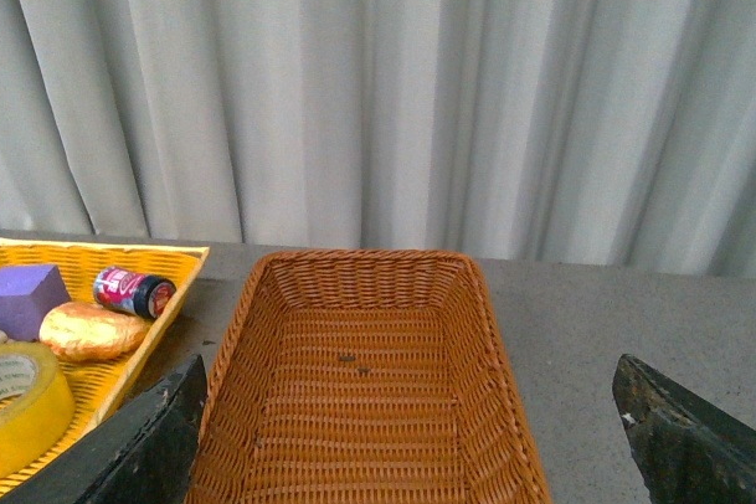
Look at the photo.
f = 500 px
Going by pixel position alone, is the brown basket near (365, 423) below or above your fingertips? below
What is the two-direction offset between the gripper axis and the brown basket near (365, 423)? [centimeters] 0.4 cm left, 26.9 cm down
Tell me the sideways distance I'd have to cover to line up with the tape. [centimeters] 28.2 cm left
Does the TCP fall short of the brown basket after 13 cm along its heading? yes
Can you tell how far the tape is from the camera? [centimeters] 37.4 cm
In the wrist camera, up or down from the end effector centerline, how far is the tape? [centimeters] 24.1 cm down
